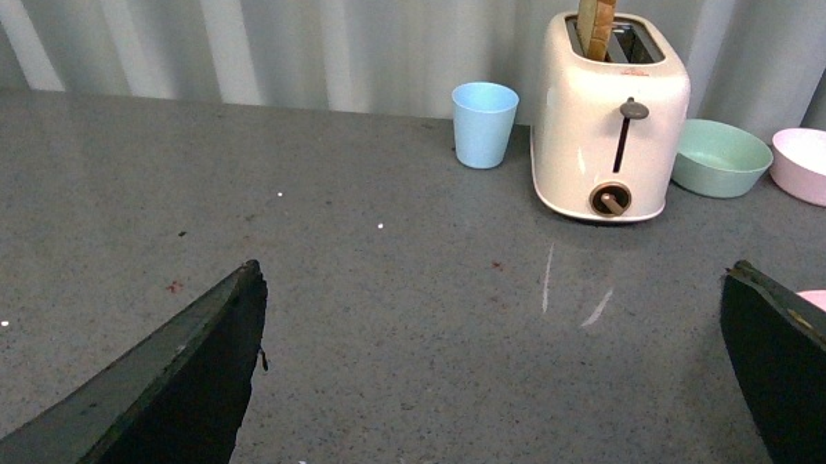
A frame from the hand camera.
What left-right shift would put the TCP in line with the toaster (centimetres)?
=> right by 14.4 cm
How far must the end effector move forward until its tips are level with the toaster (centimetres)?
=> 37.4 cm
